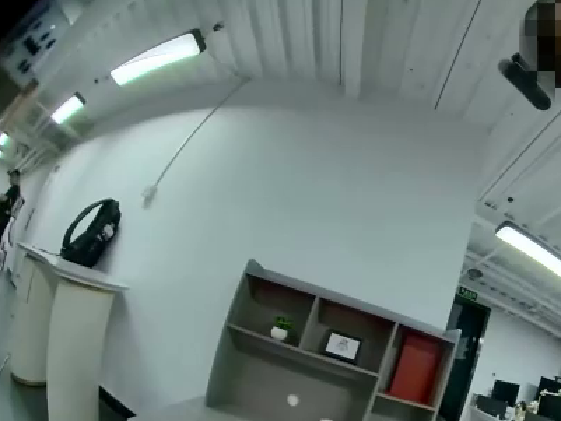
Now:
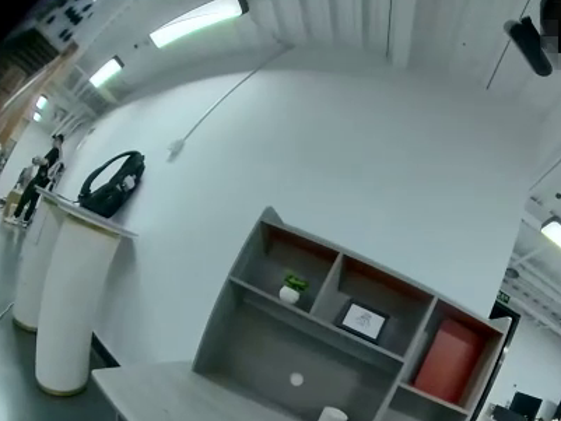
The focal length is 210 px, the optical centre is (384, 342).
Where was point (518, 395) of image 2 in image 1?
[497, 383]
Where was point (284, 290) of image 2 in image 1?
[274, 330]
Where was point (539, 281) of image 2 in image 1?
[502, 277]
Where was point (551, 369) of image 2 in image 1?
[528, 354]
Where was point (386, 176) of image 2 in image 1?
[347, 217]
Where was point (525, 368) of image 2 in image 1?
[502, 356]
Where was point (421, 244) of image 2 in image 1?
[382, 275]
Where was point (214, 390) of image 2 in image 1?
[228, 420]
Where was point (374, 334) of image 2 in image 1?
[352, 356]
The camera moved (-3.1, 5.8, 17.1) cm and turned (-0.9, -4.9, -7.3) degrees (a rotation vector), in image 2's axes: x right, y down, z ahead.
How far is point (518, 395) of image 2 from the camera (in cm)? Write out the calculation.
In image 1: (497, 383)
Lens distortion: too large to triangulate
Depth ≈ 303.1 cm
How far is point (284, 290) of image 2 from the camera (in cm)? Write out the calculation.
In image 1: (274, 330)
Lens distortion: too large to triangulate
Depth ≈ 60.8 cm
